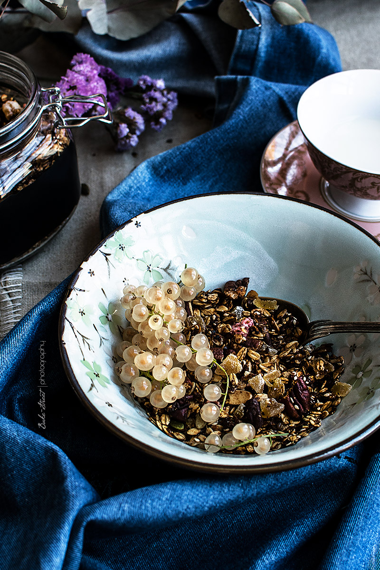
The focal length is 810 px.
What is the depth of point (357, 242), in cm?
44.8
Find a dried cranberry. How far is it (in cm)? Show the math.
Location: (297, 399)
Edge pixels: (293, 419), (302, 376)
Span in the image = sqrt((302 - 293)**2 + (419 - 376)**2) = 44 px
Actual span ~ 2.3 cm
Distance = focal length * actual span / span in the image = 810 * 2.3 / 44 = 42.3 cm
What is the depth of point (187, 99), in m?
0.66
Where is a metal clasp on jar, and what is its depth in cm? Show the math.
Location: (76, 99)
Edge pixels: (46, 102), (111, 114)
Span in the image = sqrt((111 - 46)**2 + (114 - 102)**2) = 66 px
Actual span ~ 4.1 cm
Distance = focal length * actual span / span in the image = 810 * 4.1 / 66 = 50.3 cm
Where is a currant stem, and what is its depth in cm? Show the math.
Location: (252, 441)
Edge pixels: (220, 448), (288, 433)
Span in the image = sqrt((288 - 220)**2 + (448 - 433)**2) = 70 px
Actual span ~ 3.4 cm
Distance = focal length * actual span / span in the image = 810 * 3.4 / 70 = 39.3 cm
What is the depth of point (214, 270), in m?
0.48
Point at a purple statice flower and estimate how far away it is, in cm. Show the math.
Location: (81, 85)
Edge pixels: (76, 116), (86, 53)
Span in the image = sqrt((86 - 76)**2 + (116 - 53)**2) = 64 px
Actual span ~ 4.5 cm
Distance = focal length * actual span / span in the image = 810 * 4.5 / 64 = 57.0 cm
